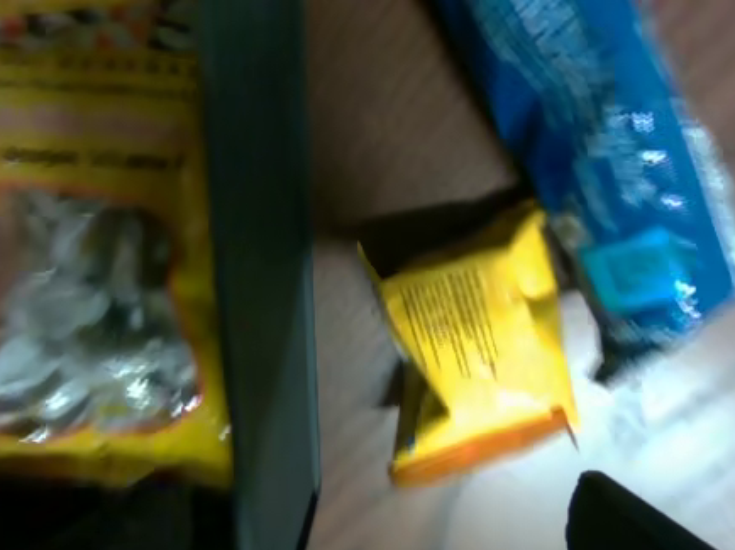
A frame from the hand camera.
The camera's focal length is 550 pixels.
The left-right offset of the small yellow packet at (481, 341) with respect to the end effector is 3 cm right.
Looking down the gripper's axis, the fingertips are behind the small yellow packet at (481, 341) by 5 cm.
